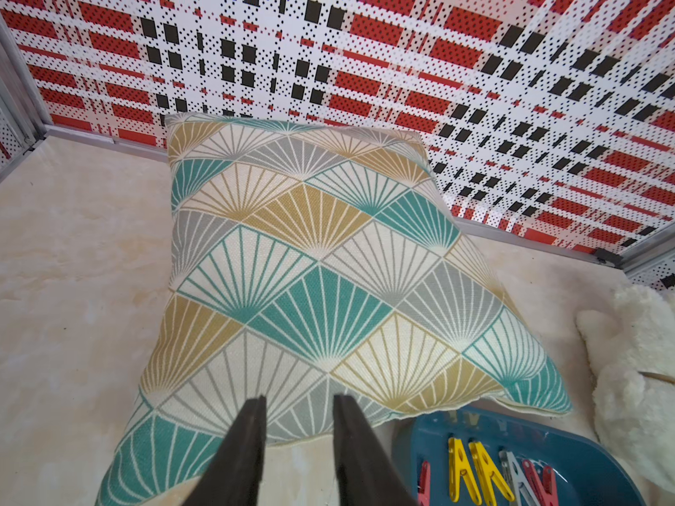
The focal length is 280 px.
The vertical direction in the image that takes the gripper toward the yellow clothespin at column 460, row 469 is down.
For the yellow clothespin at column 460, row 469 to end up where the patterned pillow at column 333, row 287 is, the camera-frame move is 15.1 cm left, 19.9 cm up and 8.1 cm back.
